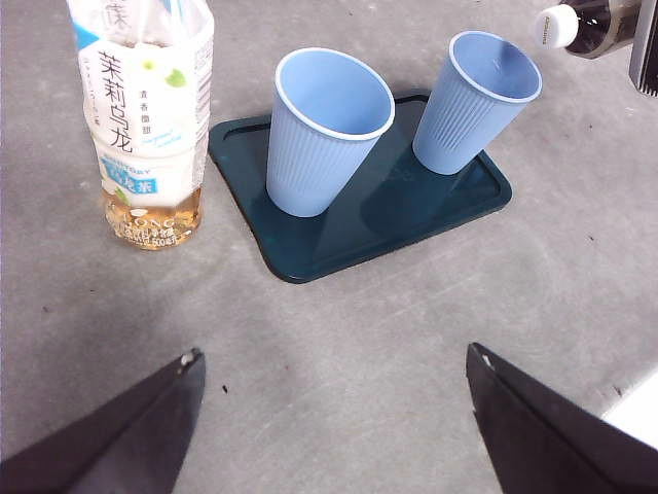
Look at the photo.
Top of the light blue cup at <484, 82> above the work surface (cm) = 11
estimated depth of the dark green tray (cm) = 42
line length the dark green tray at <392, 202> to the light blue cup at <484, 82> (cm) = 14
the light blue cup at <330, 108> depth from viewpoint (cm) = 36
